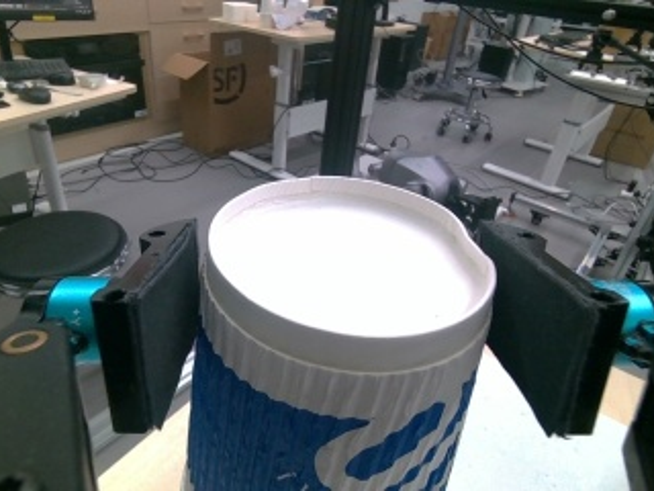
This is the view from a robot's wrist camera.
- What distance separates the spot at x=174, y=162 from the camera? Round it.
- Around 8 feet.
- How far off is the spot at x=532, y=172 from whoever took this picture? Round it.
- Around 9 feet.
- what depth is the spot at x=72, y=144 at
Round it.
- Around 7 feet.
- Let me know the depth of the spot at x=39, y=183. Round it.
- Around 7 feet.
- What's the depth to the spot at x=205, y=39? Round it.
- Around 9 feet.
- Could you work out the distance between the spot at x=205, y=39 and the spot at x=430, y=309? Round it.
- Around 10 feet.
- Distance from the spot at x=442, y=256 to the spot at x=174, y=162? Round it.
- Around 8 feet.
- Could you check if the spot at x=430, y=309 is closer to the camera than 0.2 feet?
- No.
